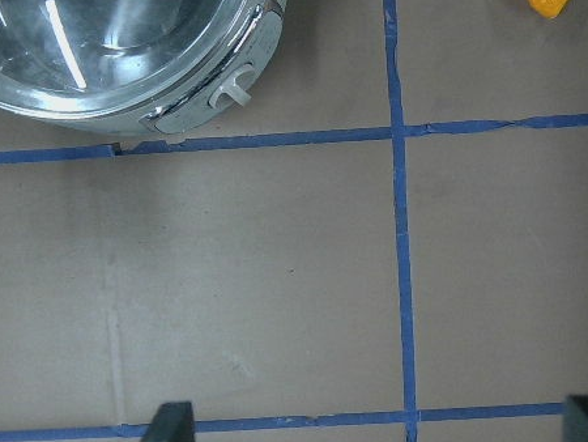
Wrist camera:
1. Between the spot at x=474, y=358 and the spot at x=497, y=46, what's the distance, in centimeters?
25.8 cm
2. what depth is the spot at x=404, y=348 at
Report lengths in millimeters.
507 mm
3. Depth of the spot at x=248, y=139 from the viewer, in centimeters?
49.7 cm
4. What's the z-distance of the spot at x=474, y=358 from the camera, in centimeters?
50.3 cm
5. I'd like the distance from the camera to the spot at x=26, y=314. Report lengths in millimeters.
531 mm
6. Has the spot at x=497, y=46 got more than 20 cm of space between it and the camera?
yep
